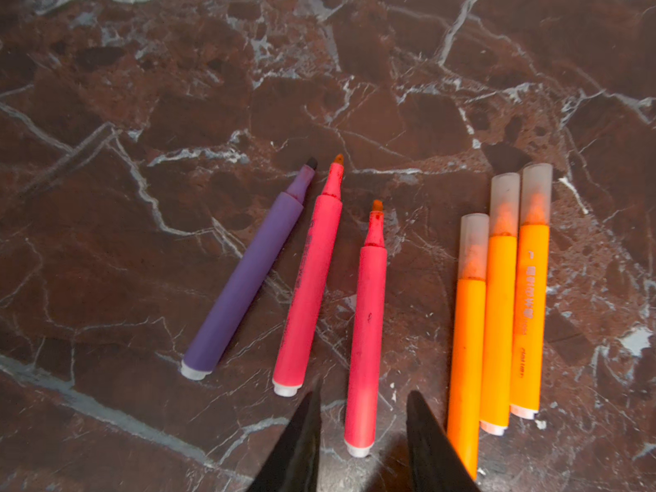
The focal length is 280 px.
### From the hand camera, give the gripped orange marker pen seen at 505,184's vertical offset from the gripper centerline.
1.8 inches up

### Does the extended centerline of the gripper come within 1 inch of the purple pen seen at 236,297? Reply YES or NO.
NO

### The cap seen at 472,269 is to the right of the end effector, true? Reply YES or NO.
YES

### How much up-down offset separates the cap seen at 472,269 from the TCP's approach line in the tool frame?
0.3 inches up

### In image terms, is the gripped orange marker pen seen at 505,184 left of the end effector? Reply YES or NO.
NO

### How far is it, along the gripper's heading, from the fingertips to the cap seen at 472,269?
2.9 inches

